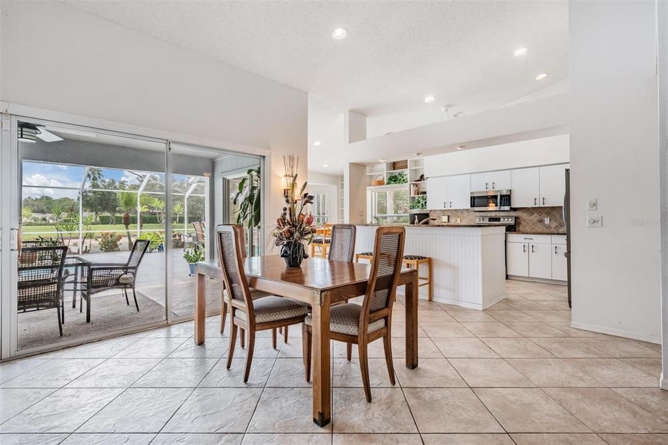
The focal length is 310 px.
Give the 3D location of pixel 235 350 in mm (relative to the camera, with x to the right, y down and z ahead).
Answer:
(-860, 1116, 2662)

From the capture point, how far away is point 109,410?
5.92 ft

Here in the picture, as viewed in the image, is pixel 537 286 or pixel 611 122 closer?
pixel 611 122

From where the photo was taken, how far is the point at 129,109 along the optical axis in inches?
122

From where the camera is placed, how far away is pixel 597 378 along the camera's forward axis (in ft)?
6.95

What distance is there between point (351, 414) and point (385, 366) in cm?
67

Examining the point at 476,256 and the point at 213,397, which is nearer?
the point at 213,397

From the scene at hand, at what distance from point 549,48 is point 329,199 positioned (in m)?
8.48

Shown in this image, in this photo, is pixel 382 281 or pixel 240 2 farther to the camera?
pixel 240 2

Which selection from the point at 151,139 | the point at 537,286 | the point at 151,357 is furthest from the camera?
the point at 537,286

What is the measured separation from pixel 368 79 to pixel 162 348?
407 cm

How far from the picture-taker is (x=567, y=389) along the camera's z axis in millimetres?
1987

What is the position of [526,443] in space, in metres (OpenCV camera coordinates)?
(0.95, 1.09, 1.51)

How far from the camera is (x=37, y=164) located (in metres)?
2.70

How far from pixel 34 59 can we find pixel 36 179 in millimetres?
1026

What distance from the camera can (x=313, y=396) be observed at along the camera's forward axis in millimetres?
1677

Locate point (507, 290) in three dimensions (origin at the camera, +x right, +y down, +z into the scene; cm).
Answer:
(274, 108, 484)

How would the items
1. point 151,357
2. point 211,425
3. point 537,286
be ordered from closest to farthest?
point 211,425
point 151,357
point 537,286

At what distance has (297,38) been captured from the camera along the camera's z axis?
3385mm

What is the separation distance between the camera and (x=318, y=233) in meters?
7.93

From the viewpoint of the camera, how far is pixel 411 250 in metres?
4.53

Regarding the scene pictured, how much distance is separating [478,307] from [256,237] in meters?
3.11

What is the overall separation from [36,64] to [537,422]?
14.8 ft
